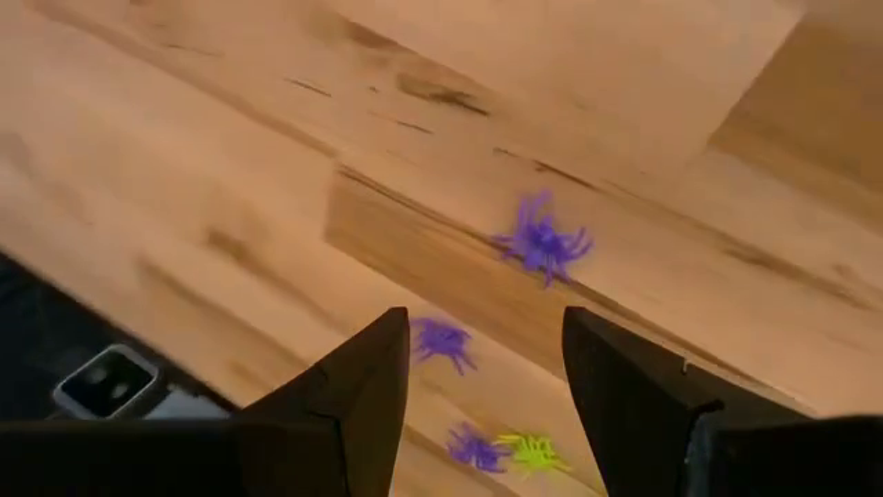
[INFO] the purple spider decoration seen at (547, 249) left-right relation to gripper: right
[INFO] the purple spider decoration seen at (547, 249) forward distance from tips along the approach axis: 4.3 cm
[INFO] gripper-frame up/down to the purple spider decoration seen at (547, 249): 0.3 cm up
